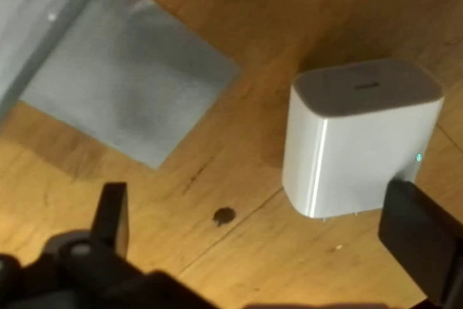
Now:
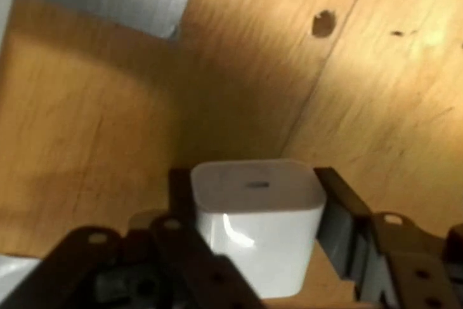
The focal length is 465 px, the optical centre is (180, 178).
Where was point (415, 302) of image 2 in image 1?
on the gripper
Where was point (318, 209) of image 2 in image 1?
moved
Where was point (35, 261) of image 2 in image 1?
[178, 26]
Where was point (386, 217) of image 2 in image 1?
on the gripper
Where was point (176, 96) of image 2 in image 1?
out of view
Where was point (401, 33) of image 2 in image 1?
out of view
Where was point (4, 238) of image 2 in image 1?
out of view
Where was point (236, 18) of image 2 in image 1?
out of view
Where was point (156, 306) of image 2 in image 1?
on the gripper
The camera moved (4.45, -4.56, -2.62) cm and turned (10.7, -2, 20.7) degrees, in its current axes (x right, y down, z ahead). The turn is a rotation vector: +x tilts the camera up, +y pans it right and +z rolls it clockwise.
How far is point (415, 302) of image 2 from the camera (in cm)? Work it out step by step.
In image 1: it moves with the camera, so can't triangulate
Depth by eye ~ 9.3 cm
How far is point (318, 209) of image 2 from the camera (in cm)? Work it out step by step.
In image 1: it moved, so can't triangulate
Depth by eye ~ 14.9 cm
